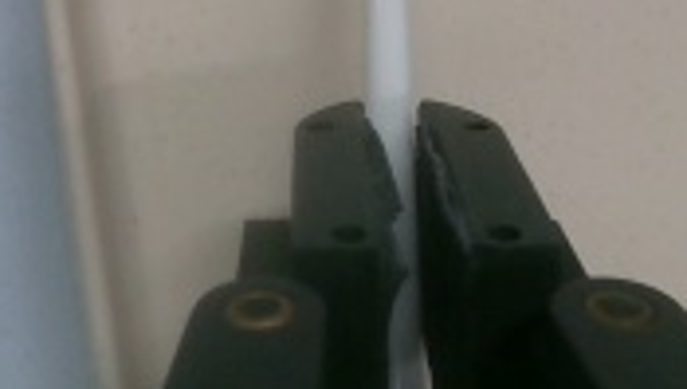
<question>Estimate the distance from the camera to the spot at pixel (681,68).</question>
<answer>Around 15.7 cm.</answer>
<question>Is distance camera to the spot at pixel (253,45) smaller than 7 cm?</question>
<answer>No.</answer>
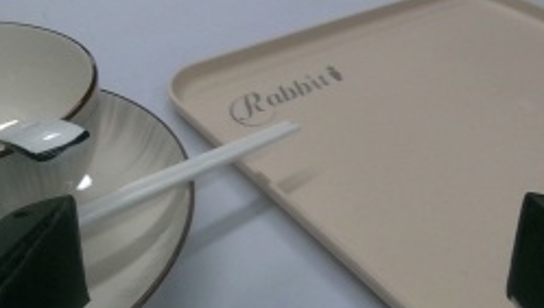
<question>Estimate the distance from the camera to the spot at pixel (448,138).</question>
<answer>Around 30.7 cm.</answer>
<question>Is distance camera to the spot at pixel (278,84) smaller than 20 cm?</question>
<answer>No.</answer>
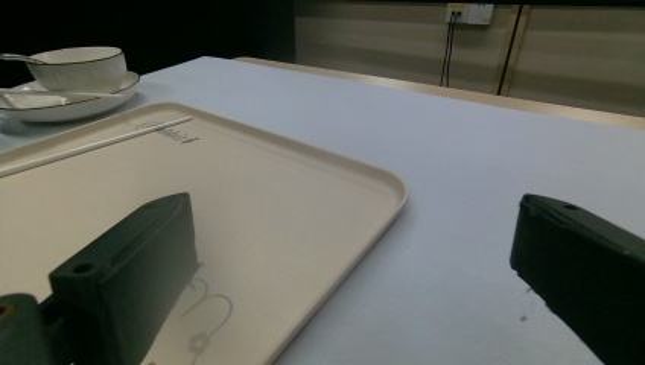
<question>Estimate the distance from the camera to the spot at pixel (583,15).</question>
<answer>Around 118.1 cm.</answer>
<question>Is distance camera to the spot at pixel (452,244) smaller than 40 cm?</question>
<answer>Yes.</answer>
